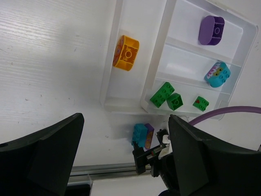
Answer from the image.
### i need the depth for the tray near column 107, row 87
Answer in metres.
around 0.324 m

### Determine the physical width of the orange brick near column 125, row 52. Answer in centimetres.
around 4.2 cm

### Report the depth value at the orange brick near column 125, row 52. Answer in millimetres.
around 301 mm

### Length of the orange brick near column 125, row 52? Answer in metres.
around 0.061 m

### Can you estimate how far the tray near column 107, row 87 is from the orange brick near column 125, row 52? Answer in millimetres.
around 78 mm

